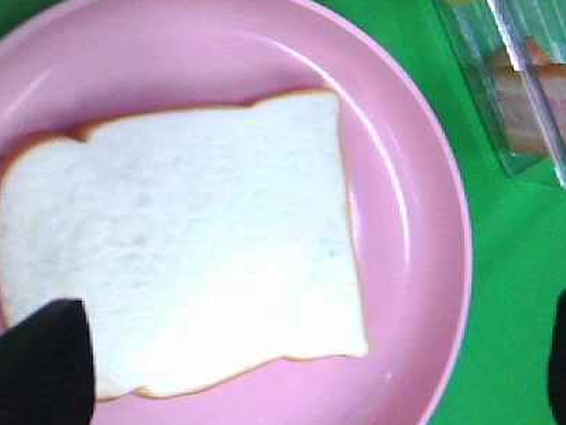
How far is pixel <345, 38> from pixel <93, 7>?
(1) 36 mm (2) 147 mm (3) 58 mm (4) 92 mm
4
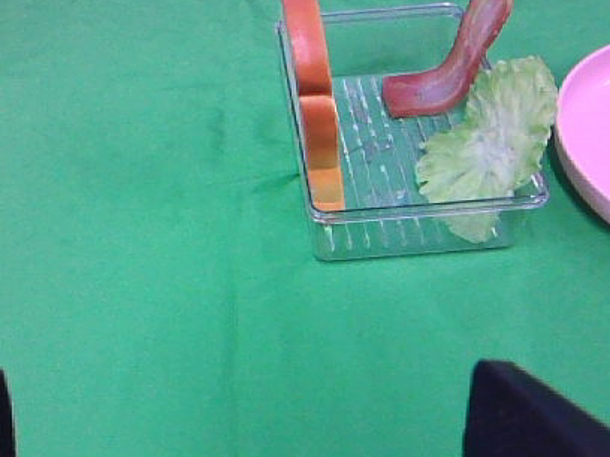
How far is pixel <486, 317> from pixel <266, 235>?
(1) 137 mm (2) 284 mm
1
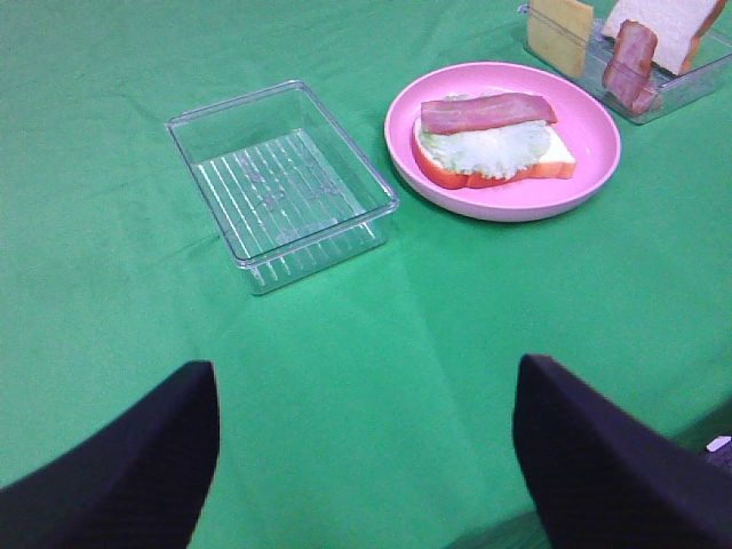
How far is pixel <105, 295> from pixel <286, 496>?
(1) 213 mm (2) 374 mm (3) 656 mm
1
